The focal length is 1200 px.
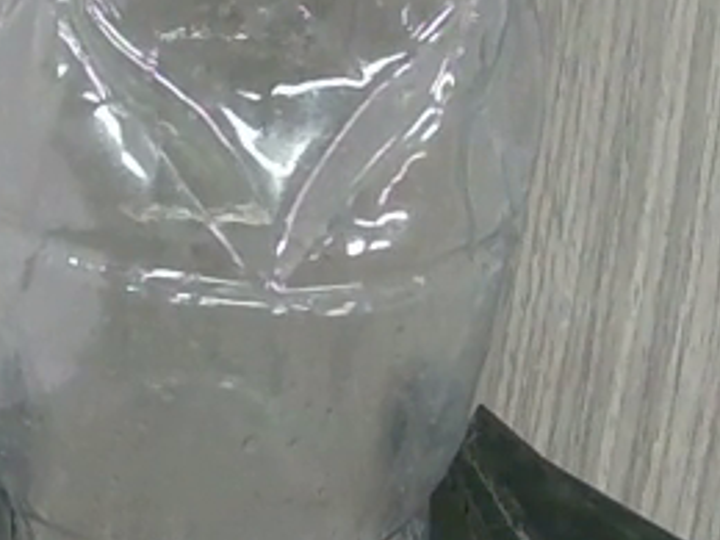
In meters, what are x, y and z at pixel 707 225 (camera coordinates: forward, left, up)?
(0.259, -0.071, 0.009)

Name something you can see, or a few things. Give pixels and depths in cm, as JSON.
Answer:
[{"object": "bottle", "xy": [225, 123], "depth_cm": 8.6}]

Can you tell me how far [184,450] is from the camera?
0.292 feet

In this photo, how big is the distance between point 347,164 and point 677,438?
0.185 metres

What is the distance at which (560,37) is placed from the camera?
266mm

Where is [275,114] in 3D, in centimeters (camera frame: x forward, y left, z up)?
(8.6, 0.6, 1.1)

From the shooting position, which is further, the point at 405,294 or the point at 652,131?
the point at 652,131

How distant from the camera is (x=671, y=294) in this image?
25.8 centimetres

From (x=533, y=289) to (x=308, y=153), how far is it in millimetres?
179

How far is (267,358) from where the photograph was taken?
0.284 feet

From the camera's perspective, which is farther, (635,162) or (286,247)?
(635,162)

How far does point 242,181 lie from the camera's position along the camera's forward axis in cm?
8.5

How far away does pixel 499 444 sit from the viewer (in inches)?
4.43

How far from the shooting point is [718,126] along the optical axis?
0.855 ft

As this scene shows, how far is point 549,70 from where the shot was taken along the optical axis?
265 millimetres

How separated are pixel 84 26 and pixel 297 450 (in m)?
0.035

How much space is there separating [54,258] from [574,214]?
0.614ft

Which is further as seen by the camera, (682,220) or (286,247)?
(682,220)
